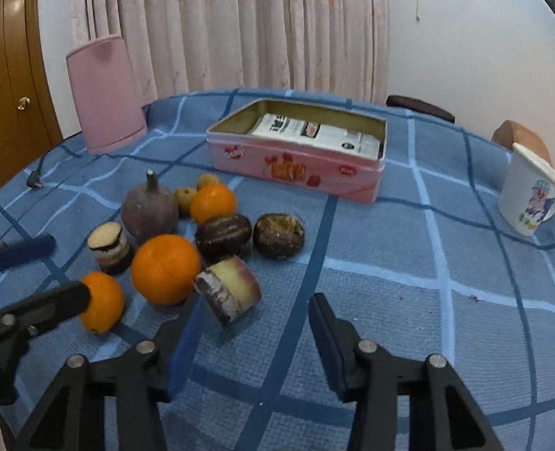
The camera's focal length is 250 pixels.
Of pixel 274,229 and pixel 377,335, nearest the camera position is pixel 377,335.
In the real scene, pixel 234,270 and pixel 322,165 are separated by 15 centimeters, point to point.
Pixel 130,171 and pixel 132,364 are 32 centimeters apart.
The image puts pixel 132,364 at a depth of 6 centimeters.
In the comparison between pixel 322,165 and pixel 234,270, the closer to the camera is pixel 234,270.
The z-distance from the camera to pixel 130,171 is 30 centimeters.
The Euclidean distance from pixel 377,335 to pixel 274,229 measures 10 centimeters.
